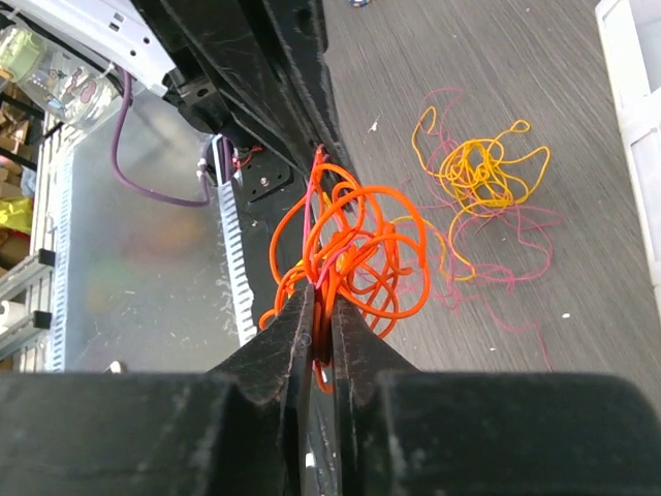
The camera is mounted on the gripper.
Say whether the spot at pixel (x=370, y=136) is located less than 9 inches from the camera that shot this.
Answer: no
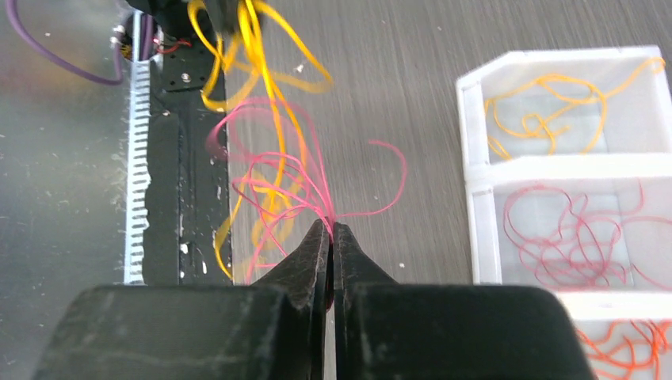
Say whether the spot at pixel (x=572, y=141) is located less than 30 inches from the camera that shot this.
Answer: yes
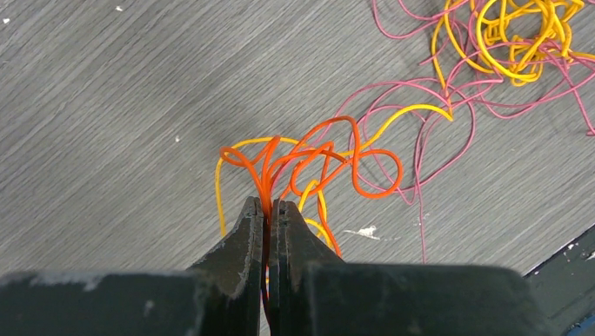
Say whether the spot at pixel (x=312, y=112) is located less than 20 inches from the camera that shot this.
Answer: yes
